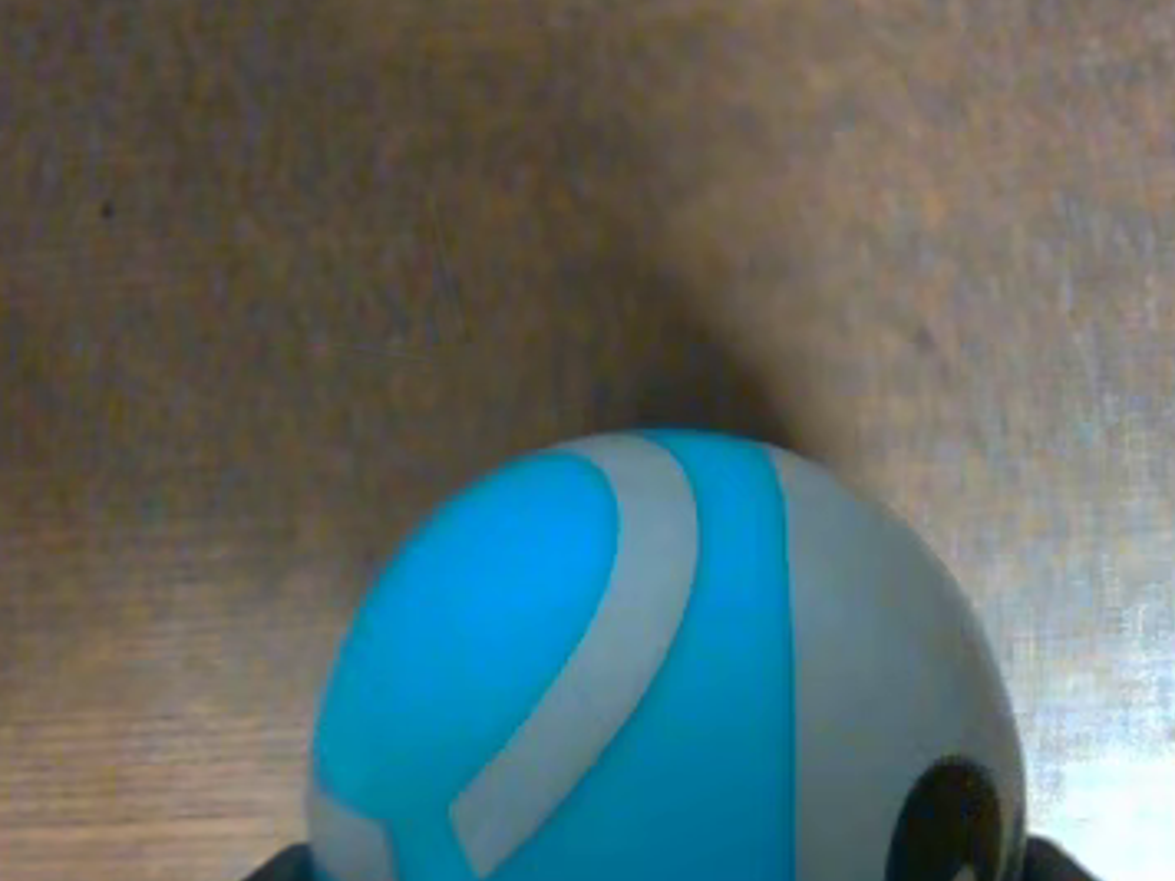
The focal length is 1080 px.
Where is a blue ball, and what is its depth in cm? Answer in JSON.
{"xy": [668, 777], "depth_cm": 6.7}
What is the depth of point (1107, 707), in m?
0.120
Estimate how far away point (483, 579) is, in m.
0.075
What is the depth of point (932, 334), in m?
0.115
